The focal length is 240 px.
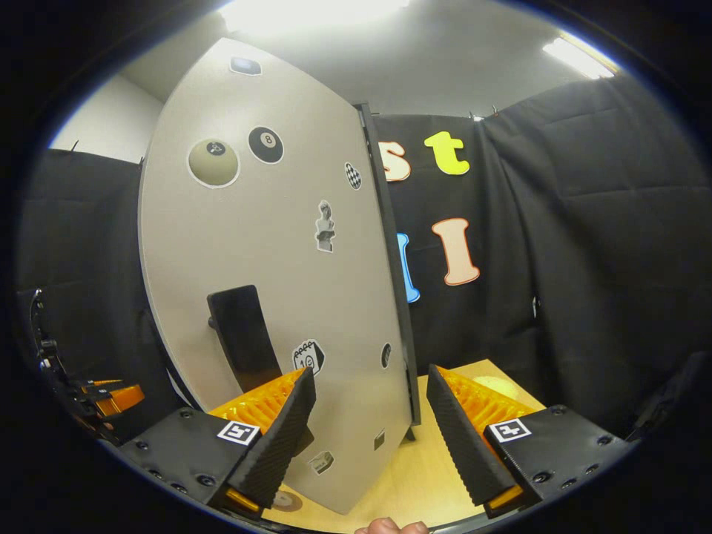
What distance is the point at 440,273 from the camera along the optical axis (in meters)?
0.932

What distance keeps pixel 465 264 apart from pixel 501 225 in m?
0.281

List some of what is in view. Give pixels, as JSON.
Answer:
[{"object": "dark handle", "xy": [241, 337]}]

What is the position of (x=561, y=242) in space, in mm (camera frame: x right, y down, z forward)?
(782, -116, 649)

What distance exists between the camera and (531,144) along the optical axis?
0.695m

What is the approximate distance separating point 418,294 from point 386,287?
58.2 cm

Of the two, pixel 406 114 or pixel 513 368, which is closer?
pixel 513 368

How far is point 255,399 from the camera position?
0.094m

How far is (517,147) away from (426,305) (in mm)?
944

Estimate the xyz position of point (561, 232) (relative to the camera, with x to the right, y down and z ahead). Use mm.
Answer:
(783, -158, 645)

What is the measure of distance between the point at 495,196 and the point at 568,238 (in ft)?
1.404

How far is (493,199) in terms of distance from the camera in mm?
934

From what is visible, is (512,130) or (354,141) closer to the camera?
(354,141)

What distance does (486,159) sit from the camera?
953 mm

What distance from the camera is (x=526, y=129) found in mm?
691

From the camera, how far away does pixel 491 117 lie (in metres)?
0.878

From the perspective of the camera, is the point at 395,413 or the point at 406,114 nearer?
the point at 395,413

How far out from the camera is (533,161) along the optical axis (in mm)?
713
